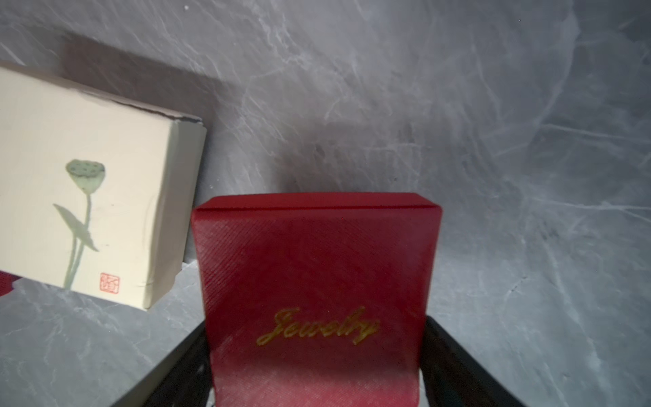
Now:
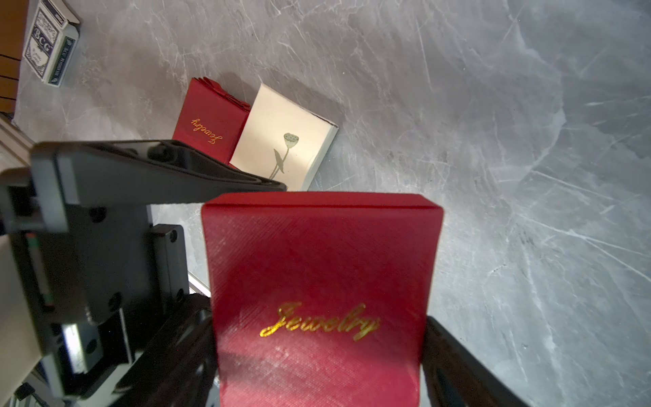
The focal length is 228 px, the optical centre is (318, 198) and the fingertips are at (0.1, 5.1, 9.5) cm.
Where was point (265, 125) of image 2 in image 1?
[9, 157]
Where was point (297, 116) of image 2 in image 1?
[84, 115]
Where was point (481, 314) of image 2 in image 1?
[505, 354]
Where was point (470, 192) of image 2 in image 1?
[459, 182]
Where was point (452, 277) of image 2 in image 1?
[456, 319]
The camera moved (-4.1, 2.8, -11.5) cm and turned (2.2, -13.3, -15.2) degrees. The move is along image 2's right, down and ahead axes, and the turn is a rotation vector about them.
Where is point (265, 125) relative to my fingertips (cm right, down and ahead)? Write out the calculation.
Same point in image 1: (9, 157)
Lens distortion: small
With the camera's turn undone = (9, 157) rotated by (-2.2, 13.3, 15.2) degrees = (141, 118)
Parallax in x = 141 − 265 = -124 px
Pixels from centre = 141 − 318 = -177 px
Depth = (focal length × move right − pixels from centre × move ahead) ÷ parallax = (228 × (-4.1) − (-177) × (-11.5)) ÷ (-124) = (-934.8 − 2035.5) ÷ (-124) = -2970.3 ÷ (-124) = 24.0 cm
Right of the camera ≈ -5.6 cm
Down from the camera ≈ -7.2 cm
From the fingertips = (right, down, depth) − fingertips = (-5.6, -7.2, 24.0) − (0.1, 5.1, 9.5) = (-5.7, -12.3, 14.5) cm
Is that point where the fingertips would close? no
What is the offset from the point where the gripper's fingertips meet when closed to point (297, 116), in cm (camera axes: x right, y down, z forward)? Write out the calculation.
Same point in image 1: (84, 115)
Lens distortion: small
With the camera's turn undone = (84, 115) rotated by (-2.2, 13.3, 15.2) degrees = (197, 96)
Parallax in x = 197 − 297 = -100 px
Pixels from centre = 197 − 318 = -121 px
Depth = (focal length × move right − pixels from centre × move ahead) ÷ parallax = (228 × (-4.1) − (-121) × (-11.5)) ÷ (-100) = (-934.8 − 1391.5) ÷ (-100) = -2326.3 ÷ (-100) = 23.3 cm
Right of the camera ≈ -2.2 cm
Down from the camera ≈ -7.8 cm
From the fingertips = (right, down, depth) − fingertips = (-2.2, -7.8, 23.3) − (0.1, 5.1, 9.5) = (-2.3, -12.9, 13.8) cm
Is that point where the fingertips would close? no
